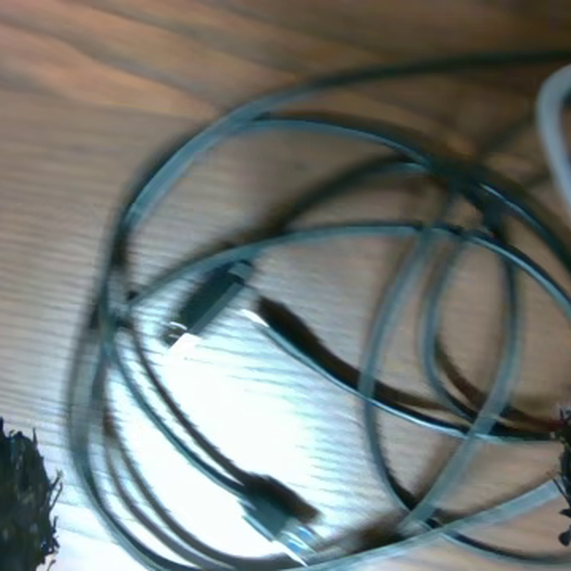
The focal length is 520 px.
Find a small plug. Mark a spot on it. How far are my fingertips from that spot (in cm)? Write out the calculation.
Where the fingertips would meet: at (289, 472), depth ≈ 9.5 cm
Small plug: at (279, 513), depth ≈ 20.1 cm
Ahead = object depth − fingertip depth = 20.1 − 9.5 = 10.6 cm
Right of the fingertips ≈ -0.4 cm
Down from the fingertips ≈ 5.5 cm
Distance = √(ahead² + right² + down²) = √(10.6² + (-0.4)² + 5.5²) = 11.9 cm
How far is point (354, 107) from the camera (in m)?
0.181
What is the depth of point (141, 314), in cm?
19.6
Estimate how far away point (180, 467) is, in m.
0.206
